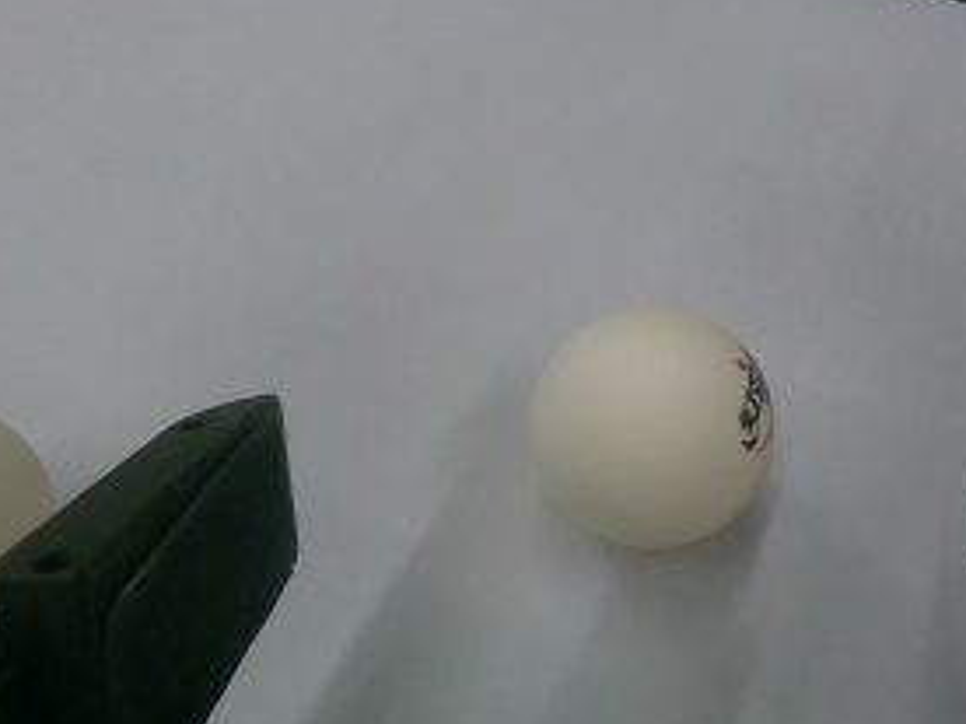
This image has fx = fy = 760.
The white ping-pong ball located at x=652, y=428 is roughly four centimetres across.
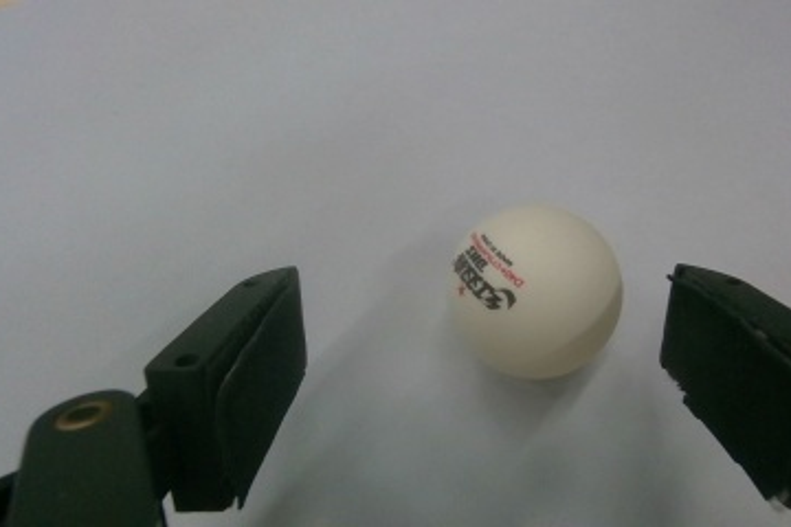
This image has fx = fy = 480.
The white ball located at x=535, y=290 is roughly four centimetres across.
